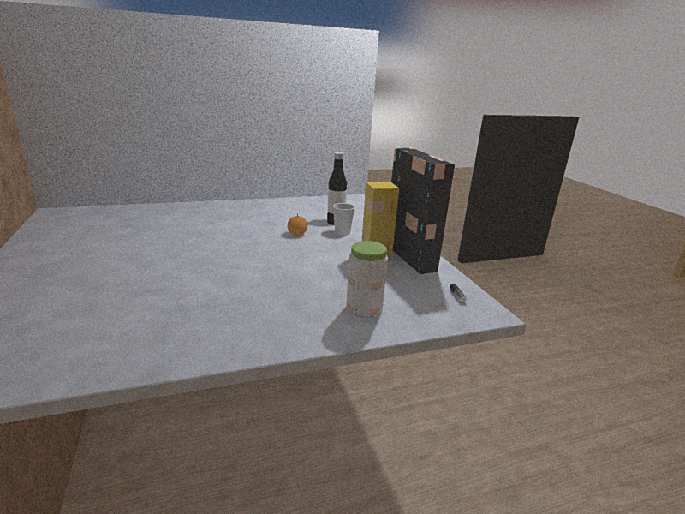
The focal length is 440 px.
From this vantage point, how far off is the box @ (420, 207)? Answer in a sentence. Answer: It's 1.09m away.
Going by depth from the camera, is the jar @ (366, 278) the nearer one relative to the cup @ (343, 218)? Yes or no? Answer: yes
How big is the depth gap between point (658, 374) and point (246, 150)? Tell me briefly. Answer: 0.62m more distance.
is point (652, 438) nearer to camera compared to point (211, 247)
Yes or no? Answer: no
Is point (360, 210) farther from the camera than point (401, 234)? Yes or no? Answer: yes
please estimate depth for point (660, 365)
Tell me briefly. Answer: 2.26m.
